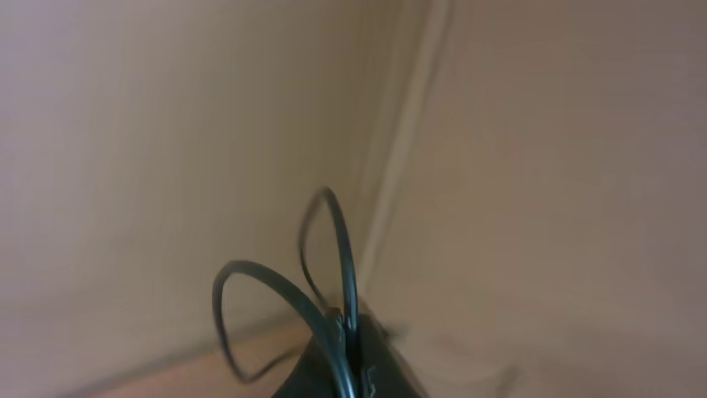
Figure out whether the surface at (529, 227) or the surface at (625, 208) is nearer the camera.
surface at (625, 208)

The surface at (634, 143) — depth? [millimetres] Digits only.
260

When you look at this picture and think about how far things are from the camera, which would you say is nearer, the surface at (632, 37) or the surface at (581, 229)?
surface at (632, 37)

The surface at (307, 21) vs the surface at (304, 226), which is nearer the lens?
surface at (307, 21)

